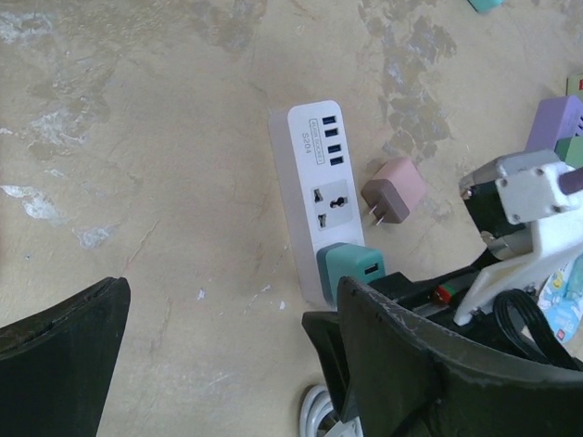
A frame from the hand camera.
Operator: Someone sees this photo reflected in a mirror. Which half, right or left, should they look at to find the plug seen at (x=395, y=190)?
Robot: Left
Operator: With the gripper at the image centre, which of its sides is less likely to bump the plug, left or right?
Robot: Left
